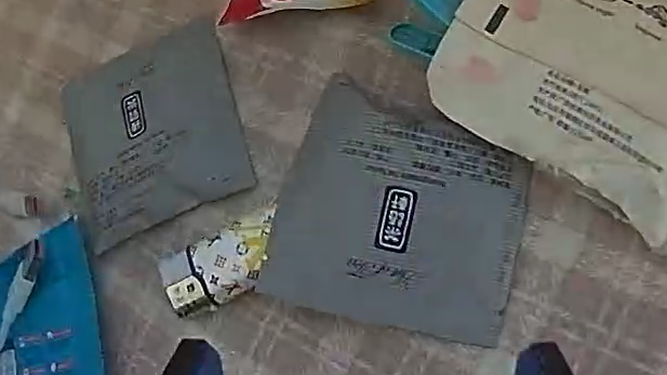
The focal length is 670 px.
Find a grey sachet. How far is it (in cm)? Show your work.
Location: (396, 219)
Edge pixels: (284, 183), (520, 238)
Span in pixels = √((520 − 284)² + (238 − 183)²) = 242 px
Real span ≈ 7.3 cm
Distance from the camera = focal length × real span / span in pixels = 670 × 7.3 / 242 = 20.2 cm
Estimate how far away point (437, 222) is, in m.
0.185
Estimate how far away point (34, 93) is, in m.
0.256
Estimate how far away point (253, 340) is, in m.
0.194
